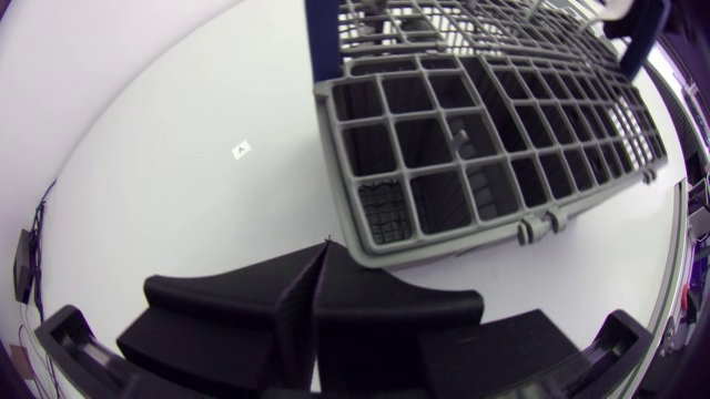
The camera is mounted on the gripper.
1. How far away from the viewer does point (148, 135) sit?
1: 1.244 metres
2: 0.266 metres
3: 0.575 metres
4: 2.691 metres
2
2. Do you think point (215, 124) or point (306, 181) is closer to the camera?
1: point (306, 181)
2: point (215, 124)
1
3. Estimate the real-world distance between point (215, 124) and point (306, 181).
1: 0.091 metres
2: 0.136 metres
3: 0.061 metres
2
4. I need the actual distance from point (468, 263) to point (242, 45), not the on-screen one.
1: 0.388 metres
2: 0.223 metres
1
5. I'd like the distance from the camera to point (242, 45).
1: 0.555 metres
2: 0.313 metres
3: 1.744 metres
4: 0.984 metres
2
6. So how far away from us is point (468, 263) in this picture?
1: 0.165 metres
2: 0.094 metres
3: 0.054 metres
1
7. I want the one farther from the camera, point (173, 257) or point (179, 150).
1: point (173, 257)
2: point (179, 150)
2
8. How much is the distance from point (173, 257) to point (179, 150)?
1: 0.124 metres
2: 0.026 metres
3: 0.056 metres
1
